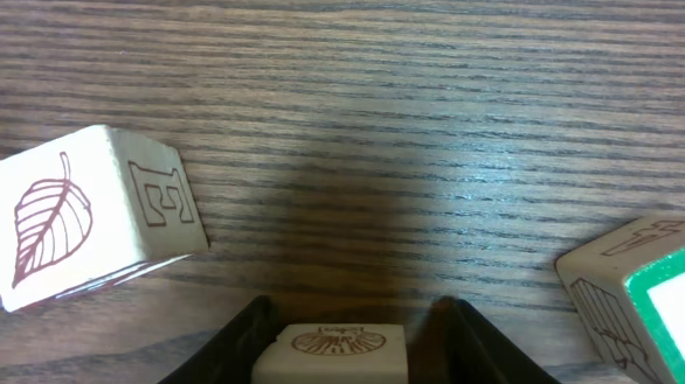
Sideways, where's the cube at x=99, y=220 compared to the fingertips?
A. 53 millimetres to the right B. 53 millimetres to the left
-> B
